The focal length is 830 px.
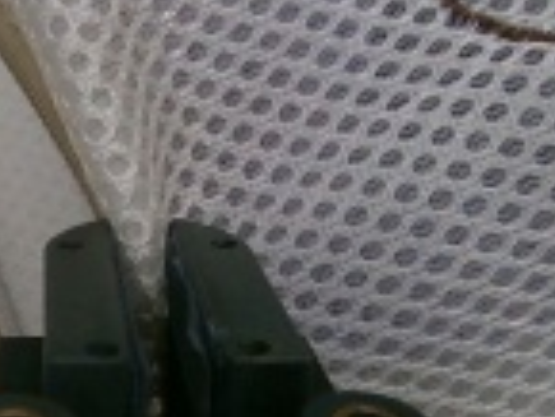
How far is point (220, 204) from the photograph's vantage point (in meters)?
0.129

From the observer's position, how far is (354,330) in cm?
13.3

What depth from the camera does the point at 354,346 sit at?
0.133 metres

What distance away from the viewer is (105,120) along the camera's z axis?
0.115 metres

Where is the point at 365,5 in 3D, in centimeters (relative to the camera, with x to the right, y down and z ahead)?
(1.3, -3.3, 14.3)

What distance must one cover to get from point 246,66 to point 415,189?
0.031 metres

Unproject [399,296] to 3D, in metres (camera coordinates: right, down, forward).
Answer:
(0.018, 0.013, 0.133)

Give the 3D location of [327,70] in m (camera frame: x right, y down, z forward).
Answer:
(0.007, -0.021, 0.133)

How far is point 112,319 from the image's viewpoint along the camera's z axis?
82 mm

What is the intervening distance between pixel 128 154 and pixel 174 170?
15 millimetres

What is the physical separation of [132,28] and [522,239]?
0.066 m

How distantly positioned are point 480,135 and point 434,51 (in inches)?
0.58

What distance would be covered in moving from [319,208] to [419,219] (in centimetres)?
1.4

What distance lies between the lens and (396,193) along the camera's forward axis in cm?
13.1

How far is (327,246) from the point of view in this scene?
131 millimetres

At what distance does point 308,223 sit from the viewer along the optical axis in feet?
0.428

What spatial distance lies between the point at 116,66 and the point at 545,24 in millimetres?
62

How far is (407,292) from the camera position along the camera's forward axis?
133 mm
